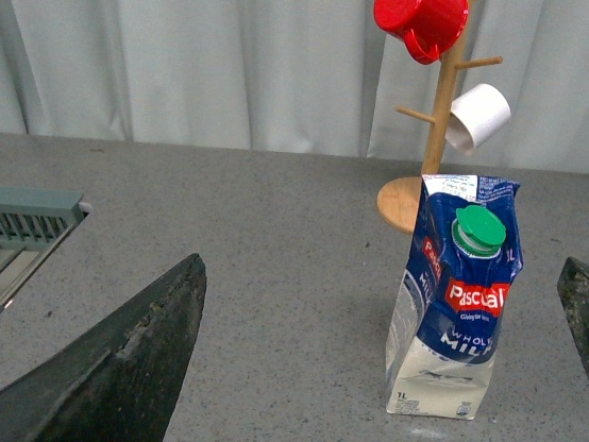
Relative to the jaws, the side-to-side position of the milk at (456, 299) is 5.9 cm right.
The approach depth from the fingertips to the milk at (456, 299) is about 10.8 cm.
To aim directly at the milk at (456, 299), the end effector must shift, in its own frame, down.
